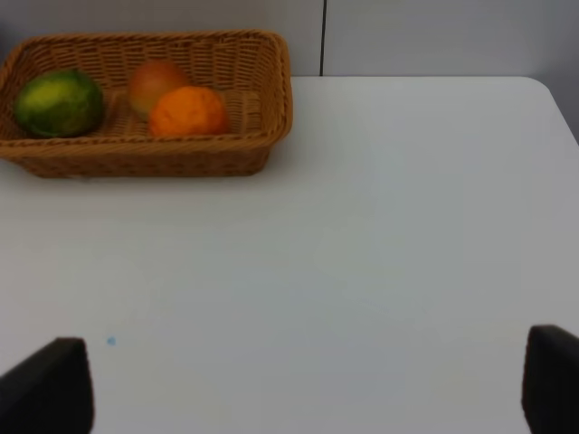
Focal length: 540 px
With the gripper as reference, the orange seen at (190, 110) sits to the left.
